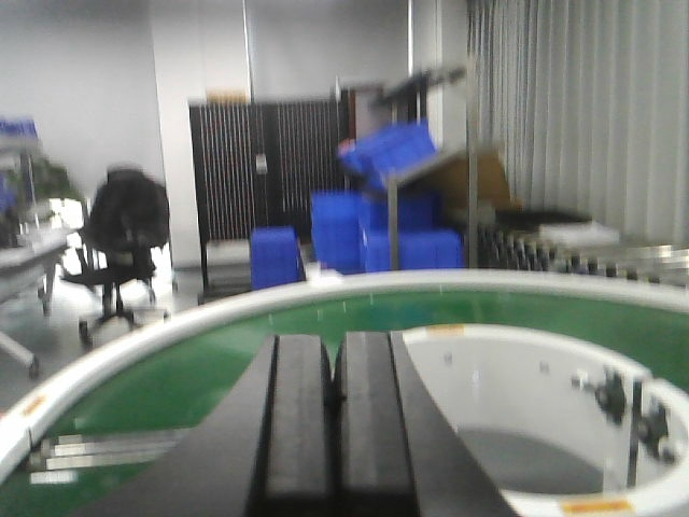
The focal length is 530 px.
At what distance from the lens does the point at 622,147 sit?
286.0 cm

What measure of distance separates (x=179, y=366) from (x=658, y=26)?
266.0 cm

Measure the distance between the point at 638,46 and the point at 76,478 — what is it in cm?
299.6

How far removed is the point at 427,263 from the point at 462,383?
1.45 m

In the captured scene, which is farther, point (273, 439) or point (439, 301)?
point (439, 301)

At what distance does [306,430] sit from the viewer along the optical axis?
0.09 metres

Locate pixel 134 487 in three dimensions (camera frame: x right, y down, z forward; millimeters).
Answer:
(-27, 35, 75)

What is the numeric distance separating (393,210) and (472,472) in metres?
2.48

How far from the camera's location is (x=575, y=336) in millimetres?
1272

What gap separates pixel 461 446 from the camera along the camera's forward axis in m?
0.08

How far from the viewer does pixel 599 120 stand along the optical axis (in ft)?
9.95

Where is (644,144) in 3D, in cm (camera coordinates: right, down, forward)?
(156.6, -45.3, 268.0)

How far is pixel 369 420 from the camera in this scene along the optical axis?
0.289 ft

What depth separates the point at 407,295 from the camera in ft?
5.52

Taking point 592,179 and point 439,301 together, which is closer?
point 439,301

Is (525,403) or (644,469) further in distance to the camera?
(525,403)

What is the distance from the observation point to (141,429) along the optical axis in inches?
36.39

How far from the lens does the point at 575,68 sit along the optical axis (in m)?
3.24

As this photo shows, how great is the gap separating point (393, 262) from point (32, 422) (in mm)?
1889

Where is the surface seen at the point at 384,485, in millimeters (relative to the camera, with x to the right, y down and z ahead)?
(8, 35, 75)

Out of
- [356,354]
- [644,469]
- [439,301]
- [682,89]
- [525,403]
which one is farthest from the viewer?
[682,89]

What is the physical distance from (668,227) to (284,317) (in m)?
2.07

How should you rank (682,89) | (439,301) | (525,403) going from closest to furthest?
(525,403), (439,301), (682,89)
